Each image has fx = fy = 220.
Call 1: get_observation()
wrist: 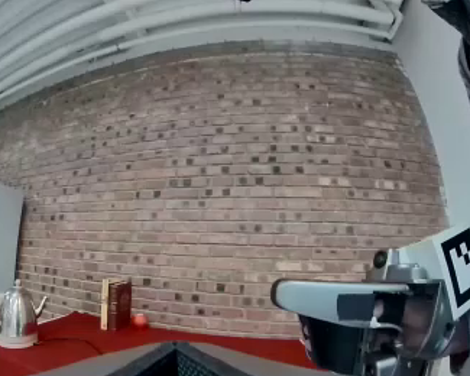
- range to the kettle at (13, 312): 39.6 centimeters
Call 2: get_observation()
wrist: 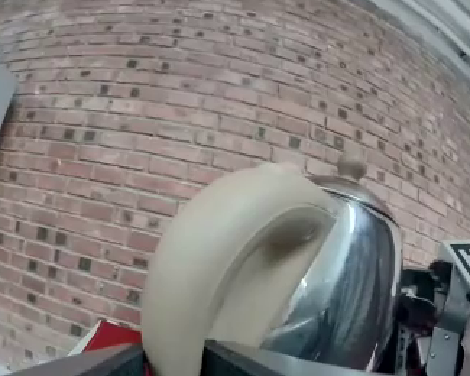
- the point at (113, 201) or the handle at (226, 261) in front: The handle at (226, 261)
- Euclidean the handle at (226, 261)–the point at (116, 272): 59.6 centimeters
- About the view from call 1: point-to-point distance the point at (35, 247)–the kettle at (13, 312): 80.4 centimeters
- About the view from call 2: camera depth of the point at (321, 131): 77.3 centimeters
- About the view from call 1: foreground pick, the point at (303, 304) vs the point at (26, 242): The point at (303, 304)
